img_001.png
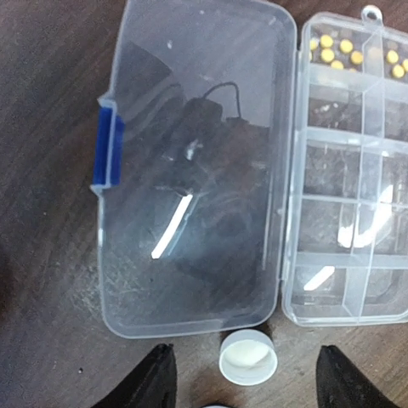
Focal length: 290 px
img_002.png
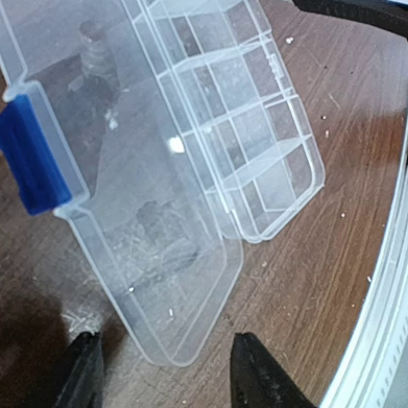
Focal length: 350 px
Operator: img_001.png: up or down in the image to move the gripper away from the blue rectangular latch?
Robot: Down
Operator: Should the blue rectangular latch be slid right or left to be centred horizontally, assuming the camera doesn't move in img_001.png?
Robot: Right
